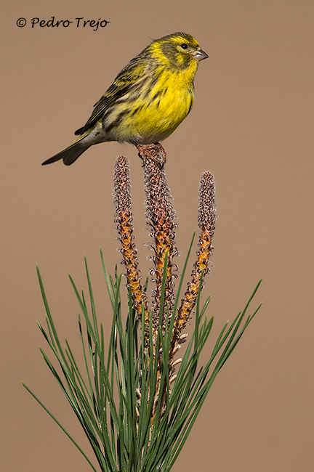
Prompt: How much is the width of the bird perched on pine?
[A] 44 mm
[B] 64 mm
[C] 31 mm
Response: [A] 44 mm

Prompt: How far does the bird perched on pine lie from the point of view of this shot?
[A] 394 mm
[B] 111 mm
[C] 209 mm
Response: [A] 394 mm

